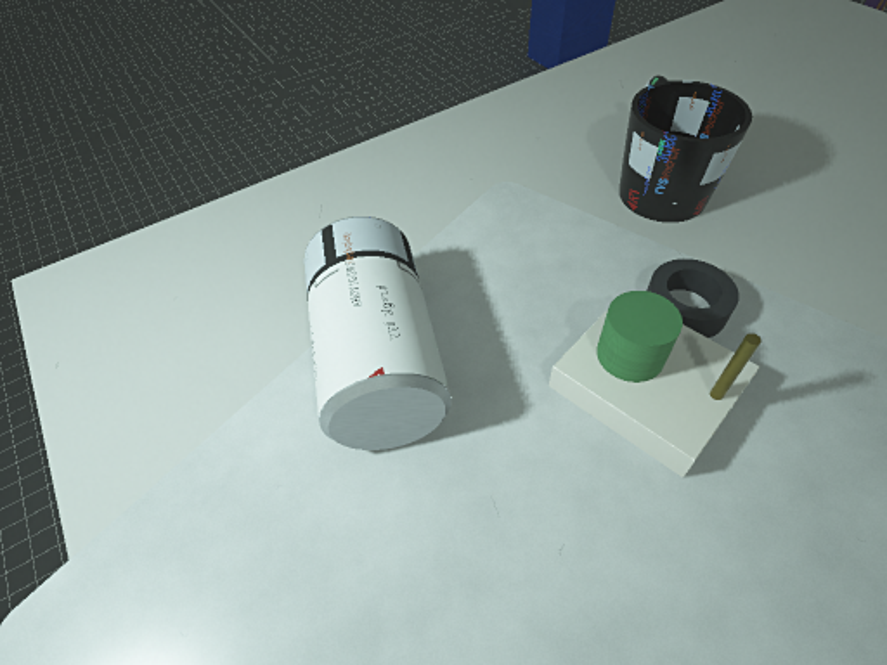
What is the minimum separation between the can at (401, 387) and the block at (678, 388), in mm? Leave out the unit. 61
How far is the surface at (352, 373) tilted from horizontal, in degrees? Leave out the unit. 19
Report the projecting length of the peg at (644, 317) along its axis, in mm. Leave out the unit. 33
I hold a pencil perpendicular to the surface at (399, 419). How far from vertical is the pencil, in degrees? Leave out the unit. 90
